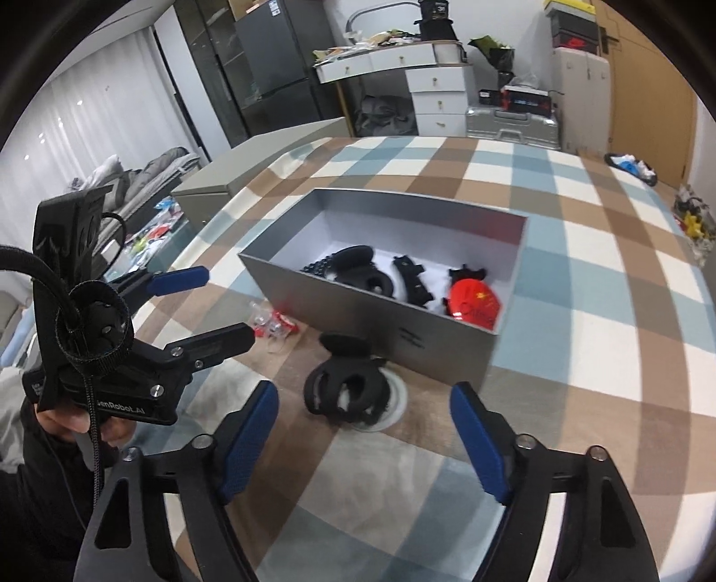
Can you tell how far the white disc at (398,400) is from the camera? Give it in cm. 15.7 centimetres or so.
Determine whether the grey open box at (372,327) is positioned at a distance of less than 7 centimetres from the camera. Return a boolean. False
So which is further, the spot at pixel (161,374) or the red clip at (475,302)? The red clip at (475,302) is the more distant one.
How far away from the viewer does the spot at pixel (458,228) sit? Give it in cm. It's roughly 18.5 centimetres from the lens.
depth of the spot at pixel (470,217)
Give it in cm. Around 17.2 centimetres.
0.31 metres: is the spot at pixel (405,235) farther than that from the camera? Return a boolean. False
